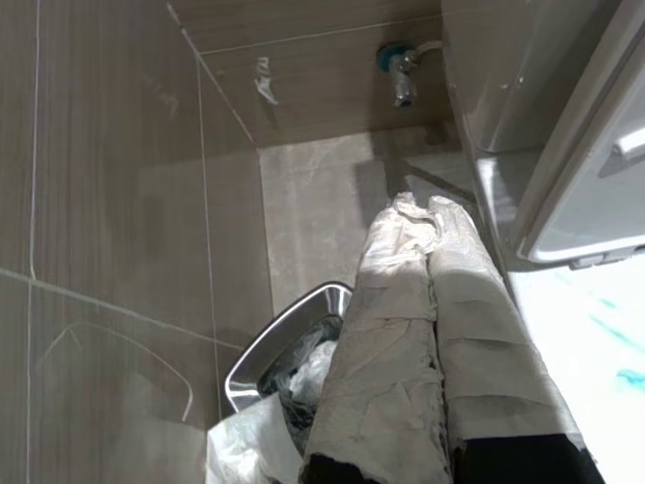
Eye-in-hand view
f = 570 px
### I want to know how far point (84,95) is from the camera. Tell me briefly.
The z-distance from the camera to point (84,95) is 38.4 cm.

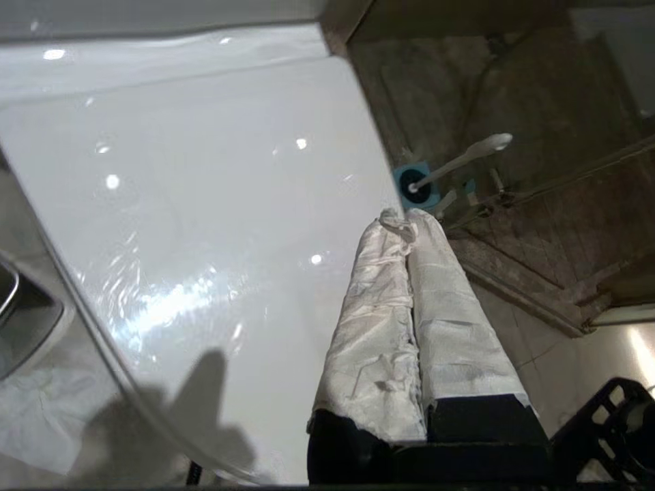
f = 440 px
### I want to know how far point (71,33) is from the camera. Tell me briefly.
The z-distance from the camera to point (71,33) is 46.4 cm.

